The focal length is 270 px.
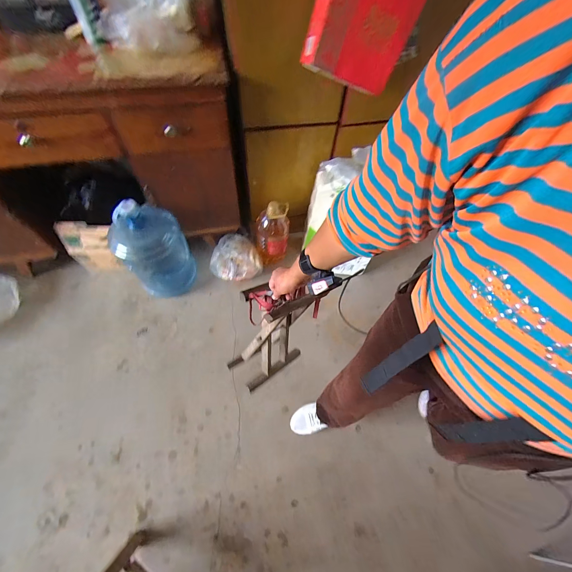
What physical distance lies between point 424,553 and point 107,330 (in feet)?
4.72

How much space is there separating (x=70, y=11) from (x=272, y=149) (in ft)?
2.50

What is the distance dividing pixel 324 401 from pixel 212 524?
0.53 metres

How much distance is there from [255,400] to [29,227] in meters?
1.13

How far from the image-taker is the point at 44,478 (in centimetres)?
89.8

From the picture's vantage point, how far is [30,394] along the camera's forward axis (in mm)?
1122

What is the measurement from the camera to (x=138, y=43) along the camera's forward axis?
85.5 centimetres

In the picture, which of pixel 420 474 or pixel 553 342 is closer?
pixel 553 342

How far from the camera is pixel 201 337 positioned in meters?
1.20

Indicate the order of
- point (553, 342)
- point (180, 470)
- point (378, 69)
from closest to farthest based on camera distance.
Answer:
point (553, 342) → point (378, 69) → point (180, 470)

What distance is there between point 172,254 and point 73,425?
71.4 cm

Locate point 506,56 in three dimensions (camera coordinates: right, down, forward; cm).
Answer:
(13.4, -14.0, 16.5)

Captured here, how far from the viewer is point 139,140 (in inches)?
35.84

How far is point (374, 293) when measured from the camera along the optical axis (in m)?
1.33

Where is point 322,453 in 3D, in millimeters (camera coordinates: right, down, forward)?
(137, 636, 1028)

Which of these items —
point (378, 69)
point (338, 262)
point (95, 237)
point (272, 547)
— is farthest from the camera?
point (95, 237)

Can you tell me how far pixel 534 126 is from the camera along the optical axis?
16.8 cm

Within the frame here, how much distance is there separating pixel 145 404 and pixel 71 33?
4.382ft

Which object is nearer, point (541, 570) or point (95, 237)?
point (541, 570)

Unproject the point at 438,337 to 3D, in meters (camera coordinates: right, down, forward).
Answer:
(0.211, 0.071, 0.375)

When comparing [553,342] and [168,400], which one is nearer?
[553,342]

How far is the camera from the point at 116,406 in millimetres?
1009

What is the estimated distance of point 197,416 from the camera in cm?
103.1
